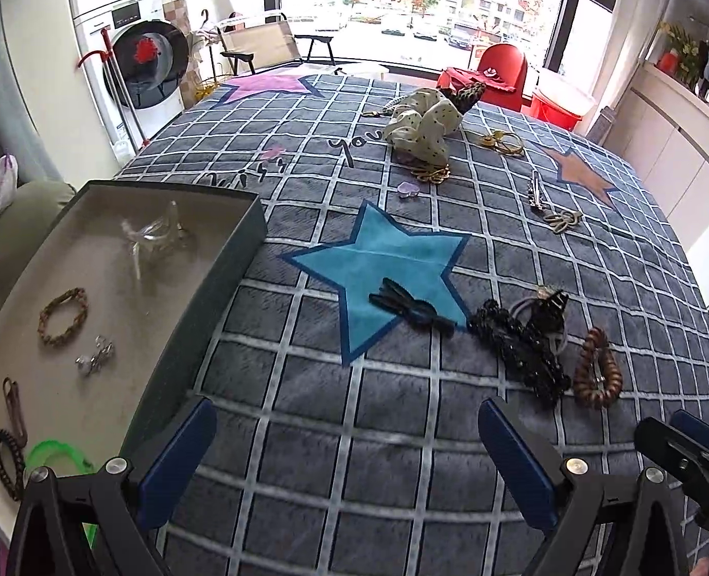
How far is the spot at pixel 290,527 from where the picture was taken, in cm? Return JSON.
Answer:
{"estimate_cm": 11.9}
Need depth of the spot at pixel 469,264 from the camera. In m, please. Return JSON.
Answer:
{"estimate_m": 0.218}
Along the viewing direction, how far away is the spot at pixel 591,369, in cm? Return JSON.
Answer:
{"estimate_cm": 16.3}
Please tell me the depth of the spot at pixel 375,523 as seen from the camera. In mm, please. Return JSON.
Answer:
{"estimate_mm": 122}
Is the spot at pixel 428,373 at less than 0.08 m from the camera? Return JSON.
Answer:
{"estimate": false}
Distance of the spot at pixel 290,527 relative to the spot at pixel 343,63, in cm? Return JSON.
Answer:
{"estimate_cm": 209.8}
